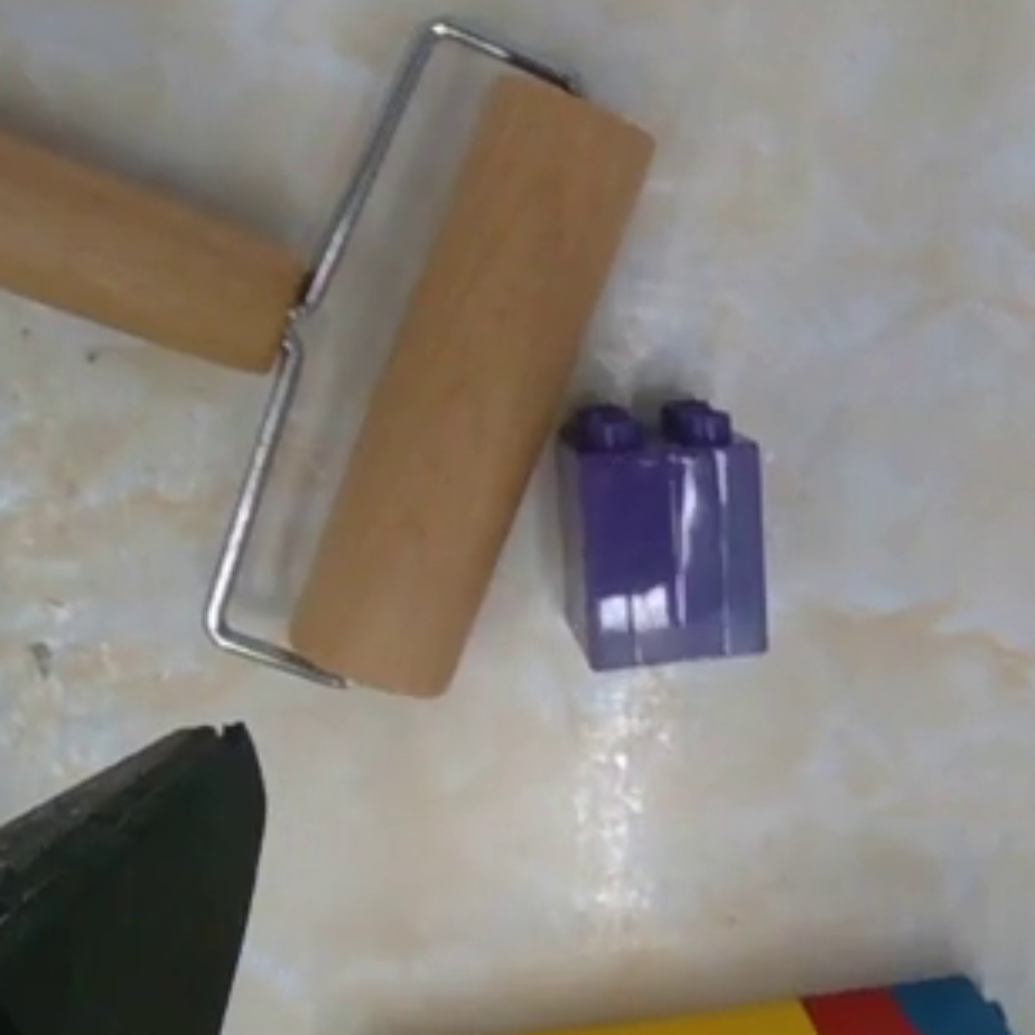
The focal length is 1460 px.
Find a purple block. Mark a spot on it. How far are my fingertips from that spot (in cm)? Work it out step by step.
Where the fingertips would meet: at (644, 758), depth ~ 14.9 cm
Purple block: at (667, 589), depth ~ 25.9 cm
Forward = object depth - fingertip depth = 25.9 - 14.9 = 11.0 cm
Right of the fingertips ~ 0.1 cm
Down from the fingertips ~ -1.5 cm
Distance = sqrt(forward**2 + right**2 + down**2) = sqrt(11.0**2 + 0.1**2 + (-1.5)**2) = 11.1 cm
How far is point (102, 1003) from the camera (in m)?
0.11
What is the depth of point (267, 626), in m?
0.27
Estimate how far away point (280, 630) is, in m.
0.27
